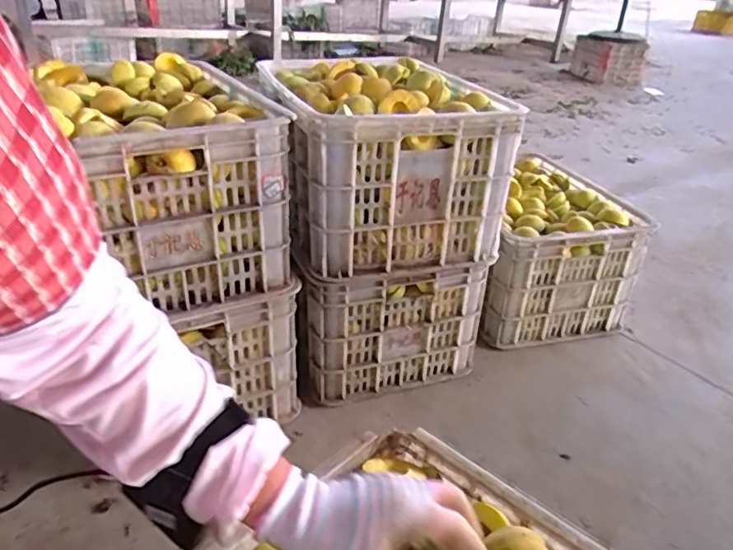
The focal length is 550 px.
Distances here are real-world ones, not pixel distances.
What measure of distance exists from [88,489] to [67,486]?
0.118ft

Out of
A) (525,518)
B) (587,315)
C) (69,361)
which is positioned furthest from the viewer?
(587,315)

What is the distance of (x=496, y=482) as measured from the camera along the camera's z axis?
0.562 metres

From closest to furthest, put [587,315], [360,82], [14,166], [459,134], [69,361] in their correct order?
[14,166] < [69,361] < [459,134] < [360,82] < [587,315]

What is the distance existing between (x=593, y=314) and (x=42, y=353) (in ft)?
3.740

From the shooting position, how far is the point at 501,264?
1114 millimetres

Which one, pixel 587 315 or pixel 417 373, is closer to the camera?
pixel 417 373

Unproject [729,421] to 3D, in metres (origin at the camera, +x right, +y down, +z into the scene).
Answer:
(0.673, 0.273, 1.028)

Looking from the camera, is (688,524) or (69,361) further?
(688,524)

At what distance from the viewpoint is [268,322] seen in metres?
0.887

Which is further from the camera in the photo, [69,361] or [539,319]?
[539,319]

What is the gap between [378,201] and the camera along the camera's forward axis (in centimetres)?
85.9

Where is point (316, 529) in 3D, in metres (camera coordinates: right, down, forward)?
(-0.032, 0.166, 0.360)

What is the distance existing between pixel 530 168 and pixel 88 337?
4.296 feet

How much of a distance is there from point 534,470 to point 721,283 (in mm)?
922

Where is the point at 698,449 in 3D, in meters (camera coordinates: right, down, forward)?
(0.576, 0.303, 0.960)

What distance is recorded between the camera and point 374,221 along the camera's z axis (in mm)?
876

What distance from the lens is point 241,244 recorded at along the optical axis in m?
0.809

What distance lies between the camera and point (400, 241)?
2.985 ft

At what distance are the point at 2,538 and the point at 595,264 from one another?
1.128 metres

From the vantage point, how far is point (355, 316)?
3.166ft

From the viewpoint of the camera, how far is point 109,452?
354 mm

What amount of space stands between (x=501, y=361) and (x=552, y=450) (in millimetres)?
248
